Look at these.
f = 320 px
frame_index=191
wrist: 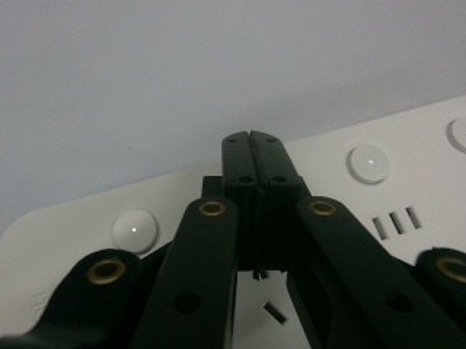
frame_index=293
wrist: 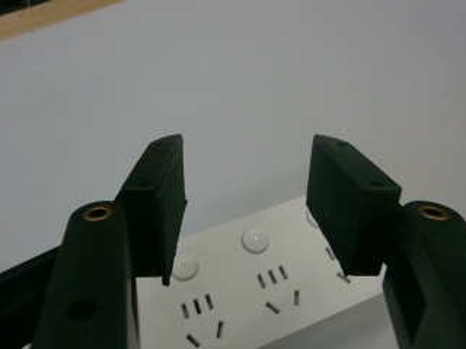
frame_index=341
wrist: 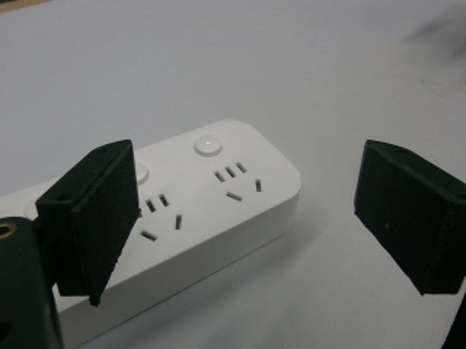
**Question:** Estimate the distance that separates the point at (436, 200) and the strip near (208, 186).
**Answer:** 9.6 cm

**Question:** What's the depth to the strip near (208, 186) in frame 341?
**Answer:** 15.0 cm

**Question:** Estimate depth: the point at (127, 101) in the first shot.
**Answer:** 15.7 cm

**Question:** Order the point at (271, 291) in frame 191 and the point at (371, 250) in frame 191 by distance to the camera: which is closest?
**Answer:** the point at (371, 250) in frame 191

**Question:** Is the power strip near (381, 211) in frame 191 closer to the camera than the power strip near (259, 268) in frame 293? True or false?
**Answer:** true

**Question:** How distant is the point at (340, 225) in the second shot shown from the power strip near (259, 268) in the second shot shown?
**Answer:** 9.1 cm

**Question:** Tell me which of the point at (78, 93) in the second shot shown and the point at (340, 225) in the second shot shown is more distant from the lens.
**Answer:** the point at (78, 93) in the second shot shown

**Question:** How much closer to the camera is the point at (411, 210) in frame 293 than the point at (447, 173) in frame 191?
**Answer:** 3.8 cm

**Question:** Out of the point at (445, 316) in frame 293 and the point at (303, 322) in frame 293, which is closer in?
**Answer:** the point at (445, 316) in frame 293

